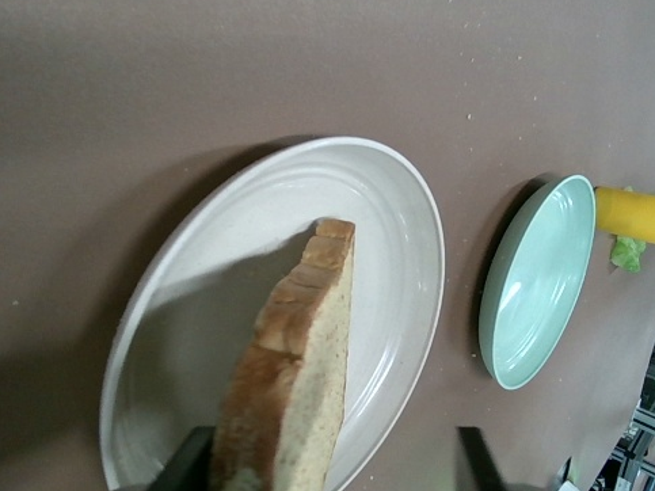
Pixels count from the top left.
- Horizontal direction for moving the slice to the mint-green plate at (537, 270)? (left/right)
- Right
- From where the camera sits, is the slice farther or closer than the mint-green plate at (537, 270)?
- Closer
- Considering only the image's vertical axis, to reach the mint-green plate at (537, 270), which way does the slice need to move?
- Up
